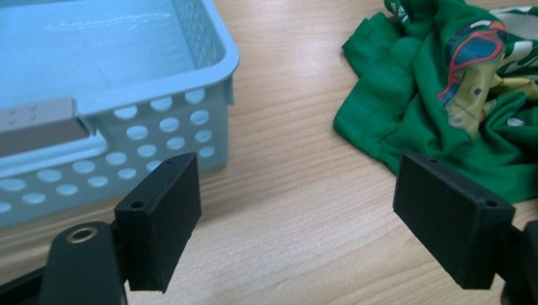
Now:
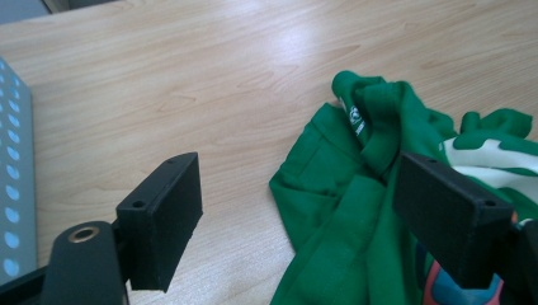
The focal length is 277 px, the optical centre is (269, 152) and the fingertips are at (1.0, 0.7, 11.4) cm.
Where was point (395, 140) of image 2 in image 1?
[430, 23]
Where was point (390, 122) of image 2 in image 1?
[428, 12]
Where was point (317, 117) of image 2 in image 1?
[372, 19]
